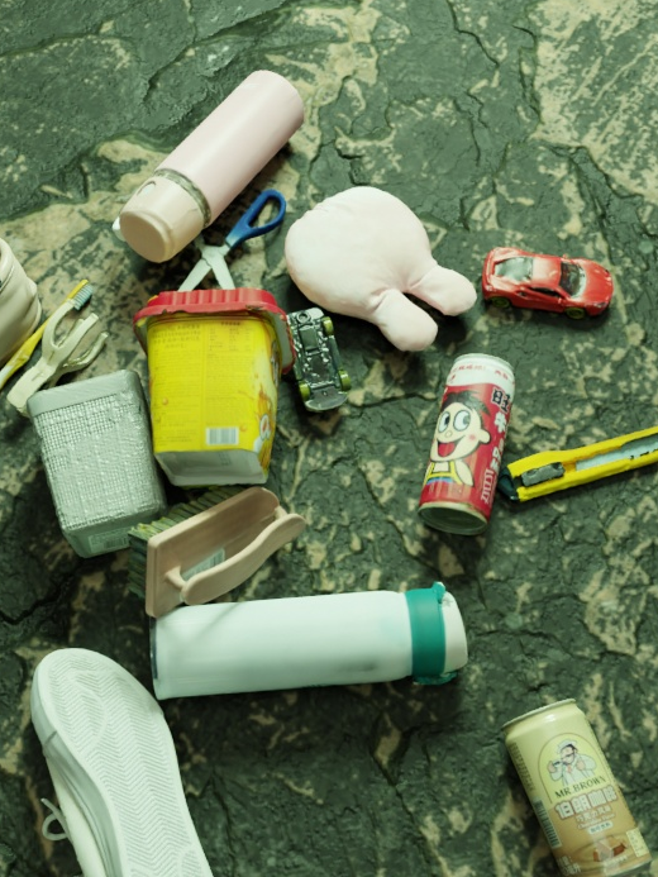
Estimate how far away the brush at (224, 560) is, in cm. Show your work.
Opposite edges: (143, 597), (302, 517)
Actual span across the view ≈ 13.1 cm
Span in the image = √((302 − 143)² + (597 − 517)²) = 178 px
Focal length ≈ 1160 px
Distance = focal length × actual span / span in the image = 1160 × 13.1 / 178 = 85.4 cm
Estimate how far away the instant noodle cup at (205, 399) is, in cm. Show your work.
Opposite edges: (215, 289), (215, 485)
Actual span across the view ≈ 14.7 cm
Span in the image = 485 − 289 = 196 px
Distance = focal length × actual span / span in the image = 1160 × 14.7 / 196 = 87.0 cm
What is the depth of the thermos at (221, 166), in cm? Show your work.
Opposite edges: (130, 248), (292, 86)
Actual span across the view ≈ 19.9 cm
Span in the image = √((292 − 130)² + (248 − 86)²) = 229 px
Distance = focal length × actual span / span in the image = 1160 × 19.9 / 229 = 100.8 cm
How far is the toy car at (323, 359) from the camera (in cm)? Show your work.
Opposite edges: (302, 310), (332, 409)
Actual span across the view ≈ 8.5 cm
Span in the image = √((332 − 302)² + (409 − 310)²) = 103 px
Distance = focal length × actual span / span in the image = 1160 × 8.5 / 103 = 95.7 cm
